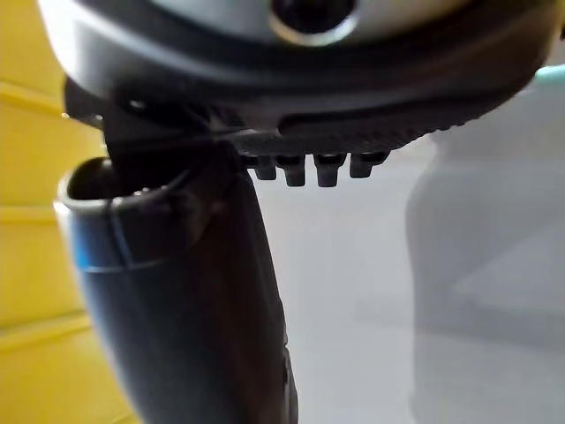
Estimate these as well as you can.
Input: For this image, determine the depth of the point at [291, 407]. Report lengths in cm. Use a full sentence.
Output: The camera is separated from the point at [291, 407] by 8.2 centimetres.
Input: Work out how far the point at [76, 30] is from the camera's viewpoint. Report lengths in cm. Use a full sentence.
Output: The depth of the point at [76, 30] is 4.1 centimetres.
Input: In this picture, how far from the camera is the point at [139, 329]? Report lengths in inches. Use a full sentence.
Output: The camera sees the point at [139, 329] at a depth of 2.0 inches.
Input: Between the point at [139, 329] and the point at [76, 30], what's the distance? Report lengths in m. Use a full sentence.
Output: The point at [139, 329] and the point at [76, 30] sit about 0.051 metres from each other.
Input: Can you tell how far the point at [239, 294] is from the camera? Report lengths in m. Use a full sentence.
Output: The point at [239, 294] is at a depth of 0.058 metres.
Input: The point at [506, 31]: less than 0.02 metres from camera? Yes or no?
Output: No
